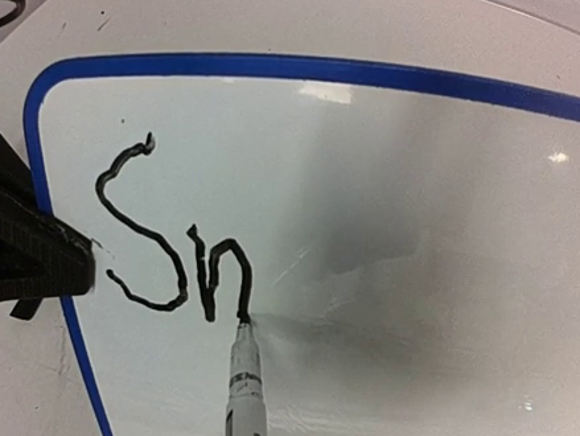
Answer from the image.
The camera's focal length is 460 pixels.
Straight-line distance, the spot at pixel 13,420 to the spot at pixel 517,299 (mm)?

298

Please tell me the depth of the spot at pixel 509,385 as seen from the camera. (in mm)

127

Depth-wise, the spot at pixel 13,420 or the spot at pixel 517,299: which comes first?

spot at pixel 517,299

Check which of the spot at pixel 397,45 and the spot at pixel 68,74 is farther from the camera.

spot at pixel 397,45

